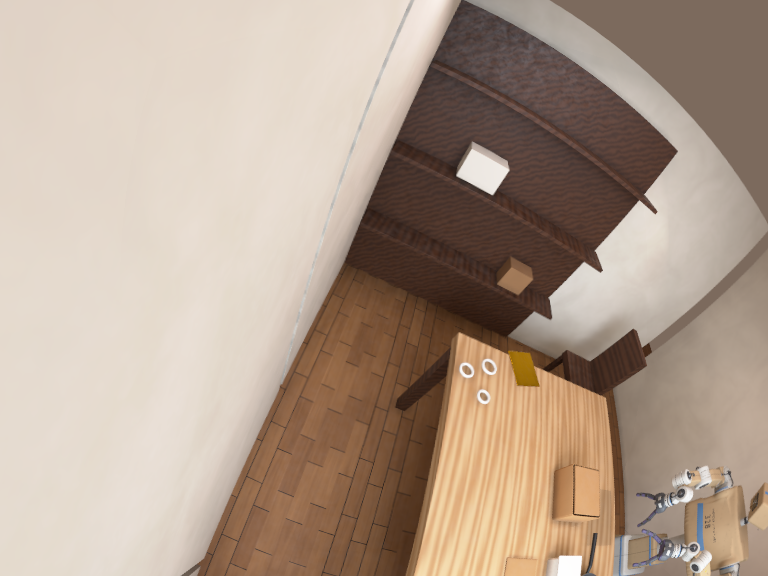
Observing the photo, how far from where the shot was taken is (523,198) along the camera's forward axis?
184.1 centimetres

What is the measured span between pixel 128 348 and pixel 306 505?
168.6 cm

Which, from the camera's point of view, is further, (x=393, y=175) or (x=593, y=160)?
(x=393, y=175)

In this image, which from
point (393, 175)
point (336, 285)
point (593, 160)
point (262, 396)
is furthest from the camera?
point (336, 285)

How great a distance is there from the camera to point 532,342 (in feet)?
9.241

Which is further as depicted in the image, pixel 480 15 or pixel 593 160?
pixel 593 160

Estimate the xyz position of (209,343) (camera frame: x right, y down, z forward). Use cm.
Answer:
(-21.7, 6.9, 37.6)

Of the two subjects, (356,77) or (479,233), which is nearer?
(356,77)

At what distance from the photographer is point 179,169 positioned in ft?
0.590

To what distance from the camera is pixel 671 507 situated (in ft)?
5.118

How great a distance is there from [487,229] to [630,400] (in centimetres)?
243.6

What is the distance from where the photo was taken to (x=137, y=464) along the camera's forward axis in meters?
0.252

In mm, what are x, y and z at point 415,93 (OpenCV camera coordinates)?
(155, -959, 1462)

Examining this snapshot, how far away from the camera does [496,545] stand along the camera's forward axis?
94.3 cm

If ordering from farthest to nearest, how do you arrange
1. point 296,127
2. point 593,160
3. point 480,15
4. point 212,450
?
point 593,160 → point 480,15 → point 212,450 → point 296,127

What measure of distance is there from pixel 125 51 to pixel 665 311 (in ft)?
10.819

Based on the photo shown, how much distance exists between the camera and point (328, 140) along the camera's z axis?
19.49 inches

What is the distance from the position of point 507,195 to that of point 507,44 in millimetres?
882

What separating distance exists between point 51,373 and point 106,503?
0.629ft

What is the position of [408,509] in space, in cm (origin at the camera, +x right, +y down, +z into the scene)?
(13.9, 126.1, 162.5)

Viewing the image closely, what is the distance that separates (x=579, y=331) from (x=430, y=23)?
2.669 meters

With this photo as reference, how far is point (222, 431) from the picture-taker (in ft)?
2.078

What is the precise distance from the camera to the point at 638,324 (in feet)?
7.715
